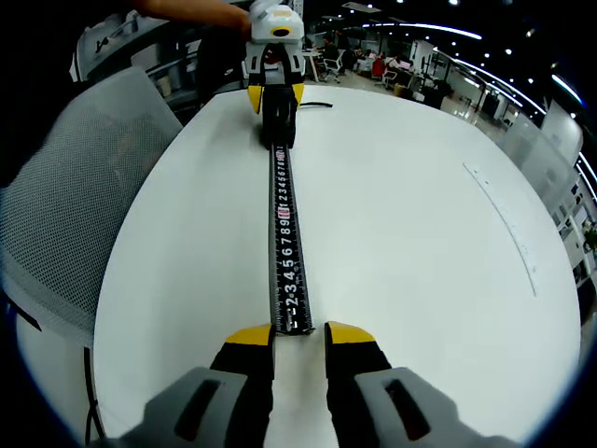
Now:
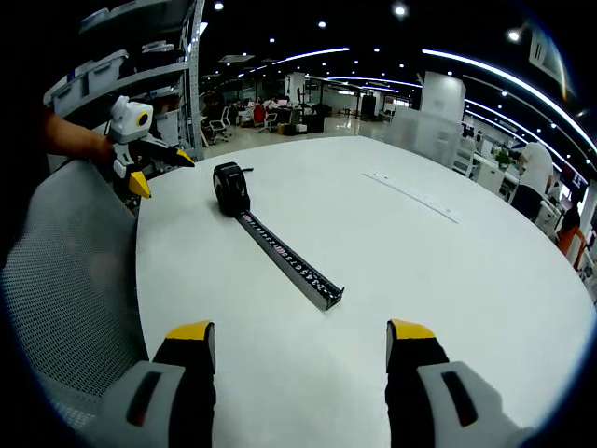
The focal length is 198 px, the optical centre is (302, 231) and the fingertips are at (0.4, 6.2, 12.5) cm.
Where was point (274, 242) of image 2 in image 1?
[286, 199]
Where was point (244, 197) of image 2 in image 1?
[289, 128]
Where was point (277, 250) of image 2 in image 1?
[279, 212]
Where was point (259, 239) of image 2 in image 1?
[272, 186]
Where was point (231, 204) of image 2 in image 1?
[270, 133]
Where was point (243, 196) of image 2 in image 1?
[288, 127]
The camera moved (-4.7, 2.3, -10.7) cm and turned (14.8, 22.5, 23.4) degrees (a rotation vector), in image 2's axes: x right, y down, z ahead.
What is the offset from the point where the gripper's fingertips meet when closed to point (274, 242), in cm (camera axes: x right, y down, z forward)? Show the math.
In image 1: (286, 199)
Lens distortion: small
Corrected for the turn = (286, 199) rotated by (-14.8, -22.5, -23.4) degrees = (200, 276)
Shift in x = 200 − 274 = -74 px
Pixels from centre = 200 − 302 = -102 px
Depth = (focal length × move right − pixels from centre × move ahead) ÷ shift = (198 × (-4.7) − (-102) × (-10.7)) ÷ (-74) = (-930.6 − 1091.4) ÷ (-74) = -2022 ÷ (-74) = 27.3 cm
Right of the camera = (x − centre x) × depth ÷ focal length = (274 − 302) × 27.3 ÷ 198 = -3.9 cm
Down from the camera = (y − centre y) × depth ÷ focal length = (242 − 231) × 27.3 ÷ 198 = 1.5 cm
Offset = (right, down, depth) − fingertips = (-3.9, 1.5, 27.3) − (0.4, 6.2, 12.5) = (-4.3, -4.7, 14.8) cm
Would the fingertips close on that exact spot? no
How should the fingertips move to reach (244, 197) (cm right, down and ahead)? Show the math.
In image 1: (289, 128)
Lens distortion: small
Corrected for the turn = (289, 128) rotated by (-14.8, -22.5, -23.4) degrees = (178, 206)
Shift in x = 178 − 244 = -66 px
Pixels from centre = 178 − 302 = -124 px
Depth = (focal length × move right − pixels from centre × move ahead) ÷ shift = (198 × (-4.7) − (-124) × (-10.7)) ÷ (-66) = (-930.6 − 1326.8) ÷ (-66) = -2257.4 ÷ (-66) = 34.2 cm
Right of the camera ≈ -10.4 cm
Down from the camera ≈ -6.1 cm
Offset = (right, down, depth) − fingertips = (-10.4, -6.1, 34.2) − (0.4, 6.2, 12.5) = (-10.8, -12.3, 21.7) cm
Would the fingertips close on that exact spot? no
